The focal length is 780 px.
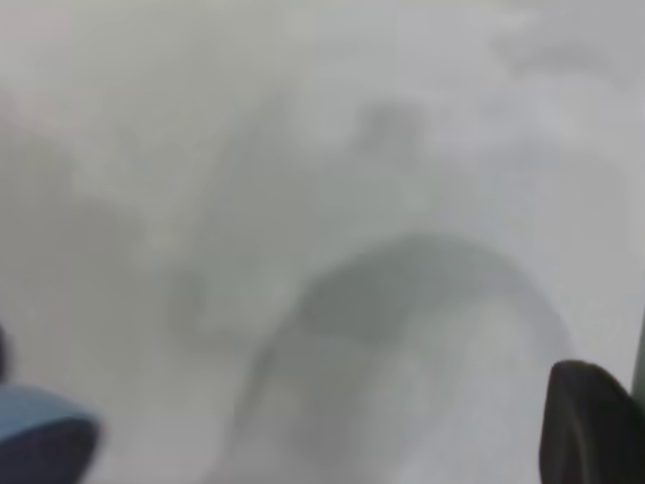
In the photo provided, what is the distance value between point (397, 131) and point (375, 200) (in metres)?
0.036

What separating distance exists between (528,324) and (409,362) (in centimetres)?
6.5

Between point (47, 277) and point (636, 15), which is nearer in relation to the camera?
point (47, 277)

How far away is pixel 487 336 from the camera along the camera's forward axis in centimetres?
36.1

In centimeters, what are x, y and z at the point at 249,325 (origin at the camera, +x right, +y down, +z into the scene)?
(-3.1, 3.6, 33.1)

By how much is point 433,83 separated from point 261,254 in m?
0.122

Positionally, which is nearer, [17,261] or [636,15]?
[17,261]

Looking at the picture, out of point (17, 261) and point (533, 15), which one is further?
point (533, 15)

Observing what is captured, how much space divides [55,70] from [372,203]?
5.97 inches

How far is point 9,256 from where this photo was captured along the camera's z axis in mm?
312

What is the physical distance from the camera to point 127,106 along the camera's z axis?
13.59 inches

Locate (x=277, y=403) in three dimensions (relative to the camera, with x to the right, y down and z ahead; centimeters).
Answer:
(-1.9, 6.7, 32.5)

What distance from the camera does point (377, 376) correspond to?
0.340m

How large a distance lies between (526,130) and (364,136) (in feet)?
0.267

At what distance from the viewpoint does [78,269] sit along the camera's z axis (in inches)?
12.53

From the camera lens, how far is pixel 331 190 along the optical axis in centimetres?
36.0

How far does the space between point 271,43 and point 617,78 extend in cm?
17.4

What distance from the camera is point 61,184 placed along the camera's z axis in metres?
0.327

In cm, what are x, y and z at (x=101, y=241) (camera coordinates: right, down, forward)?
(-9.2, 0.0, 32.4)

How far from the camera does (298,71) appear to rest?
369mm

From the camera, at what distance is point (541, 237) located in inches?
14.83
